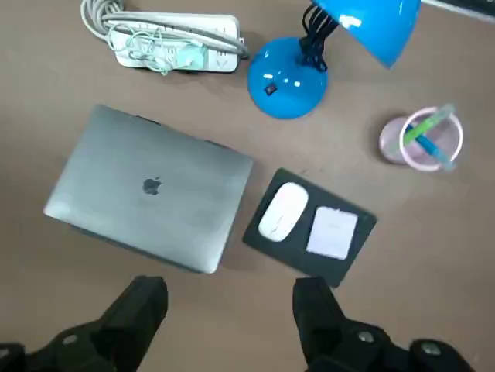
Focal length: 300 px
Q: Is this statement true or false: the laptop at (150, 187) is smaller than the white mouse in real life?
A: false
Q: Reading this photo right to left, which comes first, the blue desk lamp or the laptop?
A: the blue desk lamp
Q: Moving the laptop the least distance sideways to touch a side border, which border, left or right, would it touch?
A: left
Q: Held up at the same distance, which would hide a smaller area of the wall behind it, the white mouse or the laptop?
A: the white mouse
